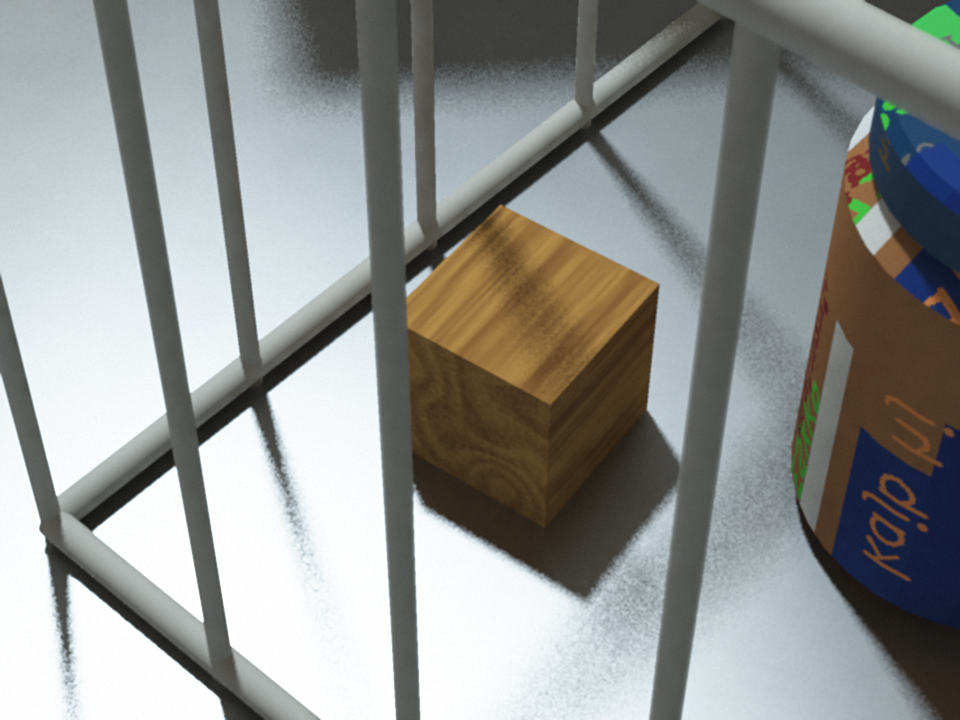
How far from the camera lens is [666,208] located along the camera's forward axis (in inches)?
17.68

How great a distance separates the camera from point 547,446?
1.220 feet

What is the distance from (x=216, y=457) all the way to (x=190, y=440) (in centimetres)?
8.7

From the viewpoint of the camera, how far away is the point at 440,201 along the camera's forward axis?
441mm

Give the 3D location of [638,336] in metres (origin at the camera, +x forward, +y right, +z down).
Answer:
(0.386, 0.030, -0.004)

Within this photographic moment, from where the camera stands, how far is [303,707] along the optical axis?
1.167 feet

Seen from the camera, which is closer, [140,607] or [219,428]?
[140,607]

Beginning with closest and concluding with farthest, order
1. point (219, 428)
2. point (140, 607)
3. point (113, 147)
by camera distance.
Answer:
point (140, 607) → point (219, 428) → point (113, 147)

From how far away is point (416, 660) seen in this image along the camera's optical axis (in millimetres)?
306

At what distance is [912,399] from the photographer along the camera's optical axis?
1.096ft

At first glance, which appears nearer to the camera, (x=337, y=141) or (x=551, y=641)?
(x=551, y=641)

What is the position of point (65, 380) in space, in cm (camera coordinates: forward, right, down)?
(41.5, -8.5, 0.4)

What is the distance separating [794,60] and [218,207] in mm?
143

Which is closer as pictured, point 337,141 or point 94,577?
point 94,577

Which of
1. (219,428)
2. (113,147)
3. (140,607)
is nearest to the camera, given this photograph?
(140,607)

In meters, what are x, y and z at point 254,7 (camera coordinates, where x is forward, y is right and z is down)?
(0.495, -0.055, -0.087)

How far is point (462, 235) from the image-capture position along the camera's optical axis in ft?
1.454

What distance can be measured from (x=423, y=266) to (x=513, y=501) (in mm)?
69

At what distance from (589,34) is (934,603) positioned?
0.153 meters

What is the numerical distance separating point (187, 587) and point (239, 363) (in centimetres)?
5.1

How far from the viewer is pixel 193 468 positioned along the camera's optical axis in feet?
1.051

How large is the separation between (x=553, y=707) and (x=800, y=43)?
8.47 inches

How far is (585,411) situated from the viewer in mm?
380
